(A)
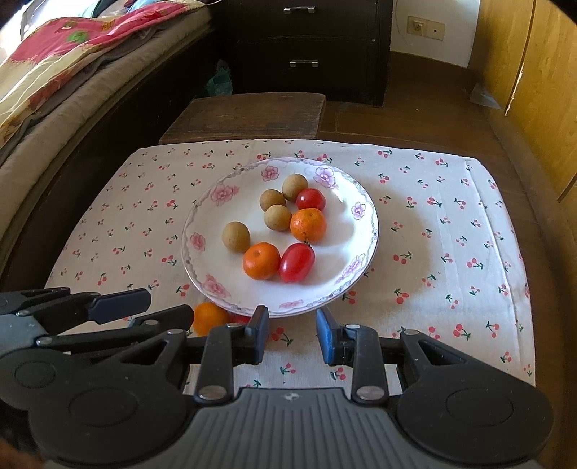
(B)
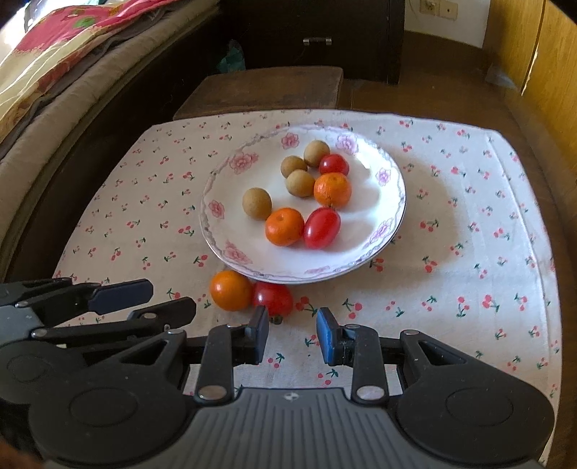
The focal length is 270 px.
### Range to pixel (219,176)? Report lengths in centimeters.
25.7

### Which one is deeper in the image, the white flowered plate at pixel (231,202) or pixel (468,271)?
white flowered plate at pixel (231,202)

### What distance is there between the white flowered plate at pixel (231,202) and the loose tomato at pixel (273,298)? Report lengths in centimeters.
11.4

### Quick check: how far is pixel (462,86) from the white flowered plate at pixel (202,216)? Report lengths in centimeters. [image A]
134.3

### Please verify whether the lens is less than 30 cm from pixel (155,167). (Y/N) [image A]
N.

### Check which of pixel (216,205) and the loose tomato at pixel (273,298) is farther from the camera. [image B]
pixel (216,205)

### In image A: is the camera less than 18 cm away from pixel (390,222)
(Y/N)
N.

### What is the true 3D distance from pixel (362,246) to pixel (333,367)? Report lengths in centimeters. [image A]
10.5

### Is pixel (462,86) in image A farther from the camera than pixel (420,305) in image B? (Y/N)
Y.

